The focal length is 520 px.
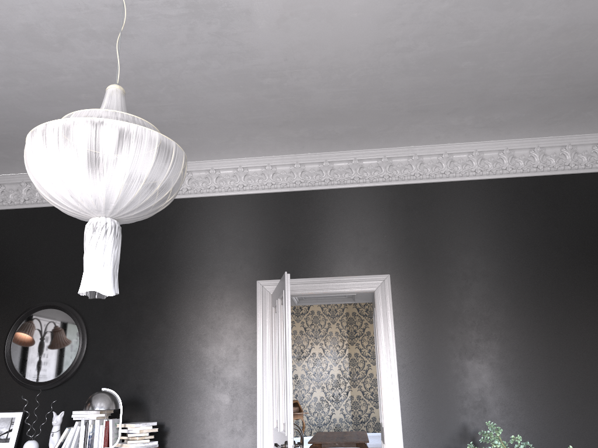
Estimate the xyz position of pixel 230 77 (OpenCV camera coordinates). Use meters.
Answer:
(-0.57, -1.30, 4.30)

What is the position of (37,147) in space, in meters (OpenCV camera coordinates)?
(-1.18, -0.39, 2.34)

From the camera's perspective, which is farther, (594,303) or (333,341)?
(333,341)

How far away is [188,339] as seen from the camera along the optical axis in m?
5.38

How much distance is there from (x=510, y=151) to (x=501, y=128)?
1.34 ft

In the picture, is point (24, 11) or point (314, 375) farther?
point (314, 375)

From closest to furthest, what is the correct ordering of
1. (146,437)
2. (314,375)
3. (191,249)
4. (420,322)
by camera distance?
(146,437) → (420,322) → (191,249) → (314,375)

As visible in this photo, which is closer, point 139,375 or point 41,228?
point 139,375

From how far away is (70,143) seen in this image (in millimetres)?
2292

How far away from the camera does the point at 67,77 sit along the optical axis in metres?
4.23

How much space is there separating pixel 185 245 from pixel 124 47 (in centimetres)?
235

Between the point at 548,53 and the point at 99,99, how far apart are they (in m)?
3.77

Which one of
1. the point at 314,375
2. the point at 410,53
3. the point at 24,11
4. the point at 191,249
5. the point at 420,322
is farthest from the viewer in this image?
the point at 314,375

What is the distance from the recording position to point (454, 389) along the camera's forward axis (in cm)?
497

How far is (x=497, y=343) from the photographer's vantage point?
5053 mm

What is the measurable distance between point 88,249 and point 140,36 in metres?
2.01

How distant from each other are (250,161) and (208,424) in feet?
9.17

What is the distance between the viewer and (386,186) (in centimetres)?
564

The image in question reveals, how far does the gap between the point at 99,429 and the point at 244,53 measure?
12.0ft

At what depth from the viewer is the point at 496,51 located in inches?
159

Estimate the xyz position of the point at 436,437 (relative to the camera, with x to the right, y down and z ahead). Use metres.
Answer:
(1.29, 1.92, 4.87)

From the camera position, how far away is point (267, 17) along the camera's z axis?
3623 millimetres

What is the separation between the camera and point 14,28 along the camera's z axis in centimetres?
366
